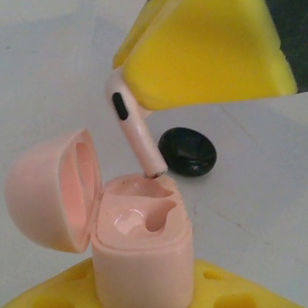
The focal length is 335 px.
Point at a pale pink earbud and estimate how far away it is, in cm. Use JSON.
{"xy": [132, 123], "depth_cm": 8.6}
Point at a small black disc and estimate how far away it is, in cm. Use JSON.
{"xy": [187, 151], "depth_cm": 26.4}
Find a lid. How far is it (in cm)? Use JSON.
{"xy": [51, 201], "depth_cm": 6.3}
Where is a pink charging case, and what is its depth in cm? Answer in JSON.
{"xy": [144, 268], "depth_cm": 5.8}
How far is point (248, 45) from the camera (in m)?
0.073
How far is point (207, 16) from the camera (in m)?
0.073
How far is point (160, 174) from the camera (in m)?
0.087
